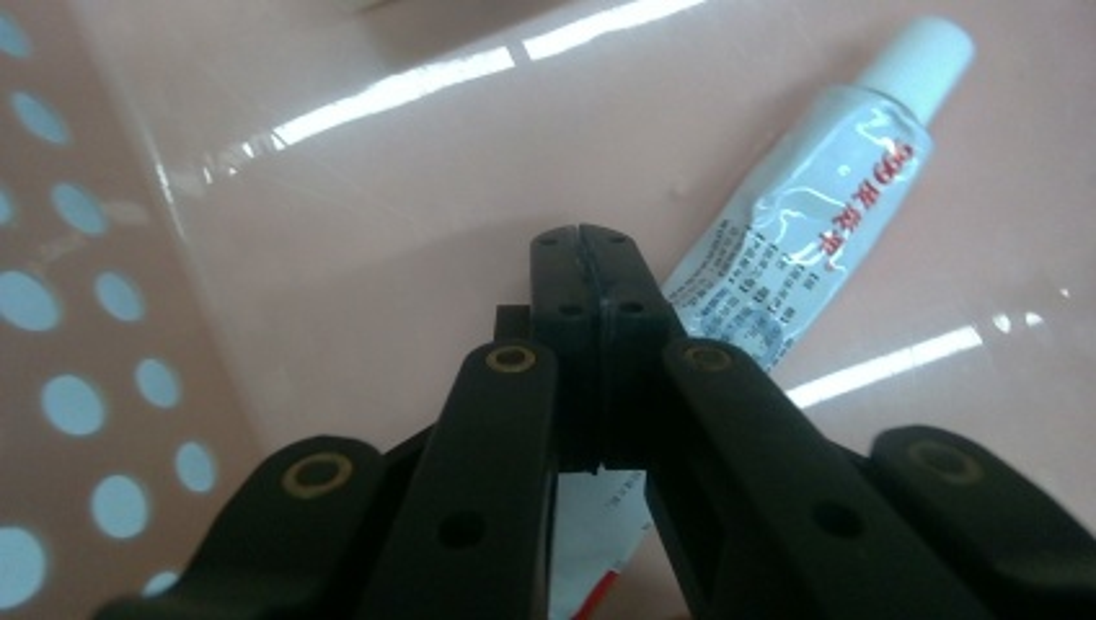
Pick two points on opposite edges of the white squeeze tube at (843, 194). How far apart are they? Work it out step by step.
True span ≈ 2.3 cm
Edge pixels: (778, 144), (882, 225)
Apparent span = √((882 - 778)² + (225 - 144)²) = 132 px
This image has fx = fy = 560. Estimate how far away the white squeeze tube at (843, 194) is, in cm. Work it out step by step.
Distance = focal length · true span / apparent span = 560 · 2.3 / 132 = 9.8 cm
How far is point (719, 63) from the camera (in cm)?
11.0
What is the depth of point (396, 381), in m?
0.11
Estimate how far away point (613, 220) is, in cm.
11.2
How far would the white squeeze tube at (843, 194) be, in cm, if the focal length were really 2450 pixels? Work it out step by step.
Distance = focal length · true span / apparent span = 2450 · 2.3 / 132 = 42.7 cm
